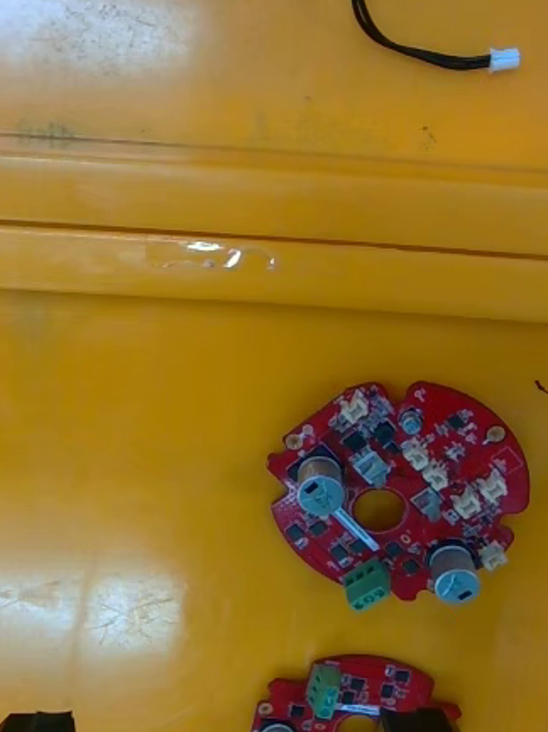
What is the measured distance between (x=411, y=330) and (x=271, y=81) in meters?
0.092

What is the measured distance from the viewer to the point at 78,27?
0.662 ft

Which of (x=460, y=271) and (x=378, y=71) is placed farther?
(x=378, y=71)

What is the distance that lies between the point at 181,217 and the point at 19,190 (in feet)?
0.123

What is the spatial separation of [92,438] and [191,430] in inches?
1.45

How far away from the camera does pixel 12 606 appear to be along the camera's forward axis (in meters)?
0.259

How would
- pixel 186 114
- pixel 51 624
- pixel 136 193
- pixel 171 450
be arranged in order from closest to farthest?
1. pixel 136 193
2. pixel 186 114
3. pixel 171 450
4. pixel 51 624

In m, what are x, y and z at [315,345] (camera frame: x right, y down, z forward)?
(0.014, -0.007, 0.233)

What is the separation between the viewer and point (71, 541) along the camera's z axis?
0.826 ft

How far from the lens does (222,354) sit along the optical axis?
0.232 m

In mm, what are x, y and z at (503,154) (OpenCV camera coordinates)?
(72, -67, 220)

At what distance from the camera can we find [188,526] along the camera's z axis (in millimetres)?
252

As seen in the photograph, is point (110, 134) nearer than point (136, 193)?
No

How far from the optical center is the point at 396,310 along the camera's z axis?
6.60 inches

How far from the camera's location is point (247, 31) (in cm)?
20.5

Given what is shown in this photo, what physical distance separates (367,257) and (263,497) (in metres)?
0.119

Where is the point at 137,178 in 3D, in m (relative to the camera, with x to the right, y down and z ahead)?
(-0.031, -0.042, 0.153)

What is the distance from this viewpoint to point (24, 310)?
8.78 inches

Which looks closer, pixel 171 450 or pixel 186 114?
pixel 186 114

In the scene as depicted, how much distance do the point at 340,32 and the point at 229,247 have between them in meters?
0.092

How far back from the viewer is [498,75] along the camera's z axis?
0.699 feet

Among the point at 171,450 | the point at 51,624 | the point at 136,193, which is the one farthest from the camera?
the point at 51,624

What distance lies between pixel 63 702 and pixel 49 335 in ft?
0.547
